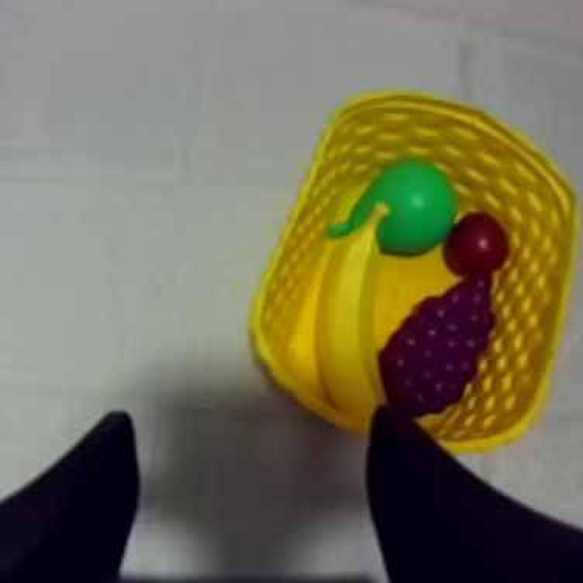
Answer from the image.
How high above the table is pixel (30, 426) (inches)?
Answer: 0.0 in.
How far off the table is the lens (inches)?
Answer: 16.1 in.
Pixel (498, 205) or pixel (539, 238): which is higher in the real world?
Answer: Pixel (539, 238).
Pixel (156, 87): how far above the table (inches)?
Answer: 0.0 in.
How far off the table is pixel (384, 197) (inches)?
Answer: 2.0 in.
